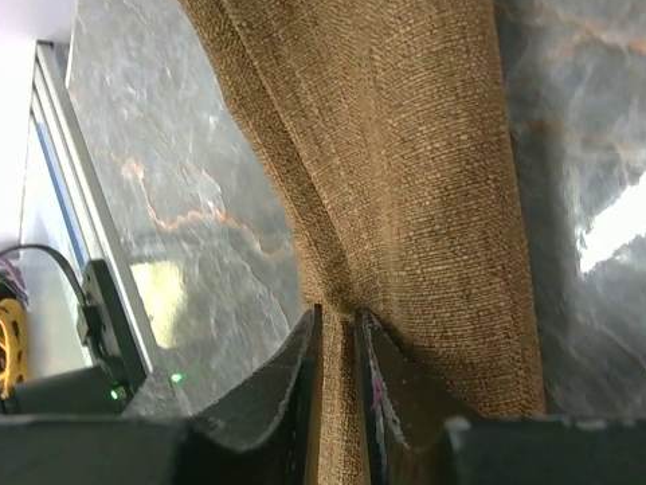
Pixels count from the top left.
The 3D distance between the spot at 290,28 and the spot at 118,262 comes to 10.2 inches.
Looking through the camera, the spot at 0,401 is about 12.0 inches away.
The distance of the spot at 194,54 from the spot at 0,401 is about 8.9 inches.
